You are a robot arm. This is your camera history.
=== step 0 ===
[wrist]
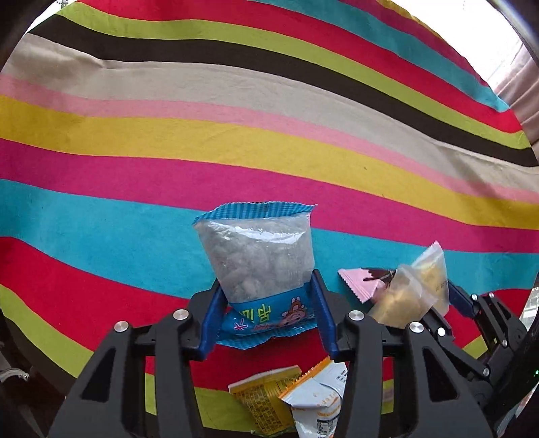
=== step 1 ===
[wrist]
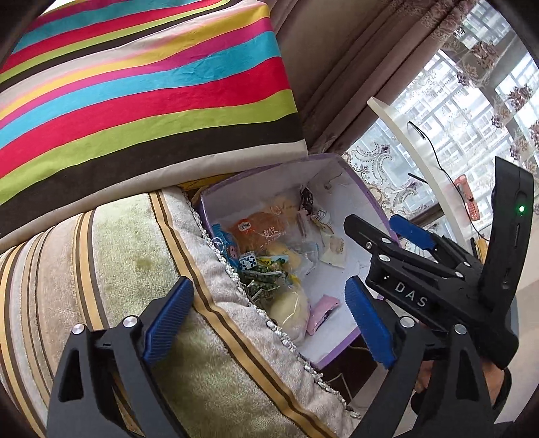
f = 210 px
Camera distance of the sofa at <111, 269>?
3.5 inches.
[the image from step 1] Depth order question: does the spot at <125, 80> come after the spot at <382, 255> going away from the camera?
Yes.
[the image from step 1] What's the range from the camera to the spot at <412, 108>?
31.3 inches.
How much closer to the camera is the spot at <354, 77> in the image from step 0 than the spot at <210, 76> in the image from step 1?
2.2 inches.
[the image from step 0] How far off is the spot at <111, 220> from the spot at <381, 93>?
14.0 inches.
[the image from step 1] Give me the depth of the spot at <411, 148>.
12.8 inches.
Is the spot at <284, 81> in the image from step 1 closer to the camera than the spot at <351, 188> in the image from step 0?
No.
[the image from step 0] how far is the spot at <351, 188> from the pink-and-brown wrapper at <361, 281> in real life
3.3 inches.
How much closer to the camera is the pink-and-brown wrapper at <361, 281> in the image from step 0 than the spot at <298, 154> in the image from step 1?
6.2 inches.
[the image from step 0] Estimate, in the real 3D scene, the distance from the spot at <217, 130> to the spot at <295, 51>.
6.4 inches.
